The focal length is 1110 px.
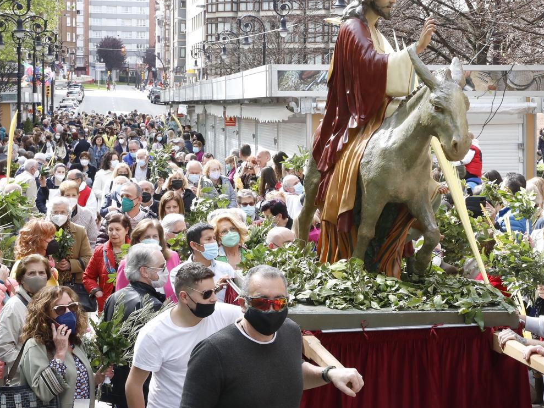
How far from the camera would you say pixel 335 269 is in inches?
247

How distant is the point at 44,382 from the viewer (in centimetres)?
610

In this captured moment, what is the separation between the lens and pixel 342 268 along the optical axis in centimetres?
628

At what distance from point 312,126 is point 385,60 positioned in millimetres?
13783

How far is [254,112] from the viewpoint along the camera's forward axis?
2883 cm

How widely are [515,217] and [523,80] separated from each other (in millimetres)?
8992

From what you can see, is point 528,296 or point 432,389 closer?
point 432,389

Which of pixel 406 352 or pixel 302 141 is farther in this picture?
pixel 302 141

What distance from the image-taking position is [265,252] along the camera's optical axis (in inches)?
274

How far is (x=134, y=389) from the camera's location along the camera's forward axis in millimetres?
5394

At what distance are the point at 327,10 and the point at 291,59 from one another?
15.9 meters

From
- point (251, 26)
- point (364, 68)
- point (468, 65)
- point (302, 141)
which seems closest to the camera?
point (364, 68)

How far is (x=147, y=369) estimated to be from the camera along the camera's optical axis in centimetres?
533

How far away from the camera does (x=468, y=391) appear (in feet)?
19.2

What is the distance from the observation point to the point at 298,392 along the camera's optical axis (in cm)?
453

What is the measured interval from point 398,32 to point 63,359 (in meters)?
19.6

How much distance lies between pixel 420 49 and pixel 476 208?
203 inches

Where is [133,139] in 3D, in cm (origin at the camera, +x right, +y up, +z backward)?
(-378, 175, -3040)

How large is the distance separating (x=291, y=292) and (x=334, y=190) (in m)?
1.09

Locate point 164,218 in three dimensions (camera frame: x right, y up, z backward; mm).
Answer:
(-982, -133, -10138)

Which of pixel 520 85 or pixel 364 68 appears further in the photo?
pixel 520 85

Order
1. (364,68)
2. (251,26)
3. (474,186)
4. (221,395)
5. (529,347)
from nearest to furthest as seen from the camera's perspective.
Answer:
(221,395), (529,347), (364,68), (474,186), (251,26)

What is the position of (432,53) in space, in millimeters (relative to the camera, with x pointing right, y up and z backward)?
(3909, 3686, -27001)
